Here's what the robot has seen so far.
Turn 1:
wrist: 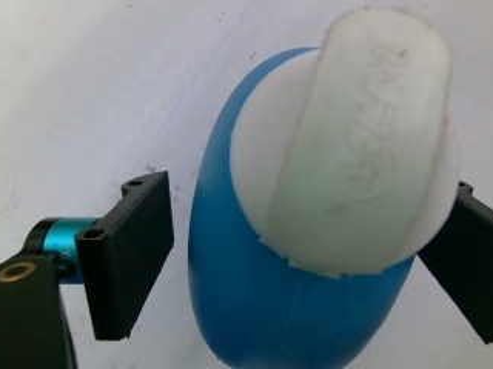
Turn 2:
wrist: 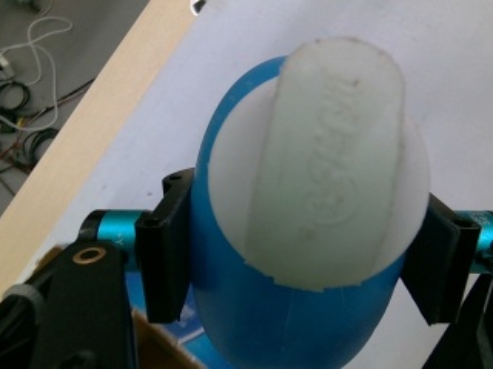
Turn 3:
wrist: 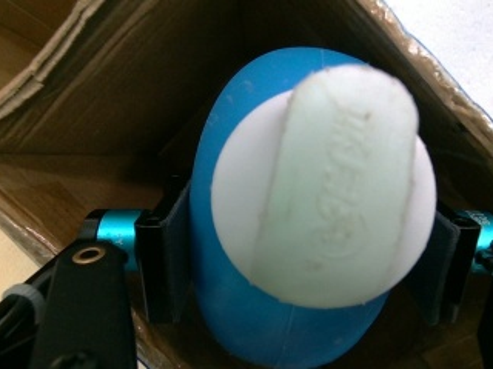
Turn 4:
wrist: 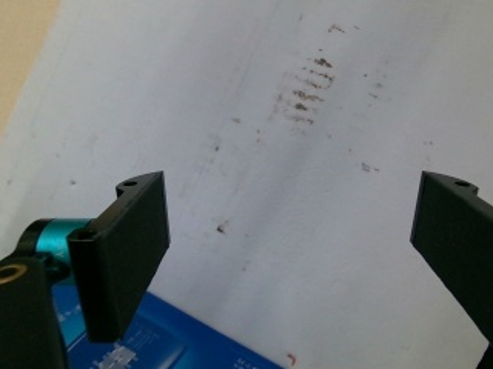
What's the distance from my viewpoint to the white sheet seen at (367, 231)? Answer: 296 millimeters
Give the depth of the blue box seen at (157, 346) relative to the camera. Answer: 271 millimeters
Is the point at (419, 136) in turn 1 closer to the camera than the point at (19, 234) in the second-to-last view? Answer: yes
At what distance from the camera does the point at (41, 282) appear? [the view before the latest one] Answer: 71 millimeters
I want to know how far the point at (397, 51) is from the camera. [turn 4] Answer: 292 millimeters
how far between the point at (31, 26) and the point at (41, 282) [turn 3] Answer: 182 millimeters
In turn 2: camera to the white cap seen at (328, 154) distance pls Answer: 62 millimeters
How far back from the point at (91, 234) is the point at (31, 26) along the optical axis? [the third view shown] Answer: 115 millimeters
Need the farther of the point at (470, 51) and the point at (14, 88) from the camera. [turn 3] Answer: the point at (470, 51)
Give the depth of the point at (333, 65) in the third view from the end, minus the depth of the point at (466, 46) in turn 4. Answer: -220 millimeters
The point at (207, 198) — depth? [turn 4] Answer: 318 millimeters
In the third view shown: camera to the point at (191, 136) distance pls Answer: 241 millimeters
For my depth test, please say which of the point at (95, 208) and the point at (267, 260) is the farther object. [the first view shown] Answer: the point at (95, 208)
